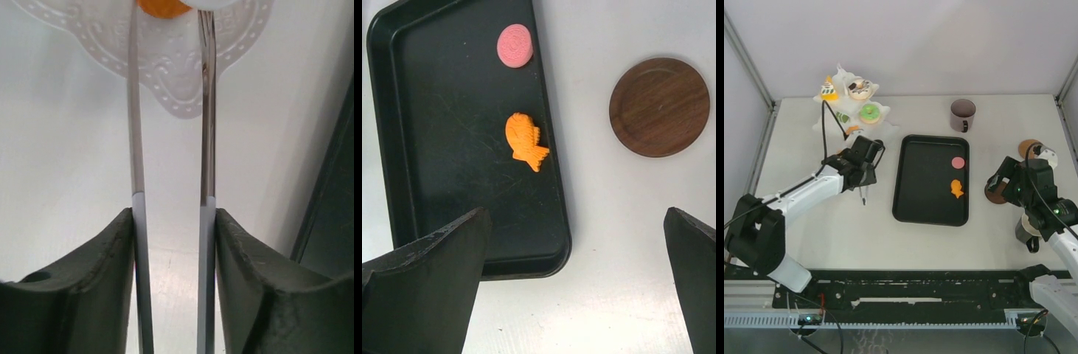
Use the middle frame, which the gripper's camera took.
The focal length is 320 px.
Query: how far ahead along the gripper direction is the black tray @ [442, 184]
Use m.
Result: 0.155 m ahead.
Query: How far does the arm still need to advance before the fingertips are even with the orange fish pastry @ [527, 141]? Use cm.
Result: I'd say 15.1 cm.
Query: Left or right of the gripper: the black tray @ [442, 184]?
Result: Should be left.
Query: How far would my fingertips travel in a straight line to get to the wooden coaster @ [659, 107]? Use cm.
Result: Something like 17.1 cm.
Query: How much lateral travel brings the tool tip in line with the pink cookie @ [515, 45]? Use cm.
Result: Maybe 6.7 cm to the left.
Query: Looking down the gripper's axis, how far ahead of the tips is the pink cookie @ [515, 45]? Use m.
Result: 0.238 m in the pointing direction.
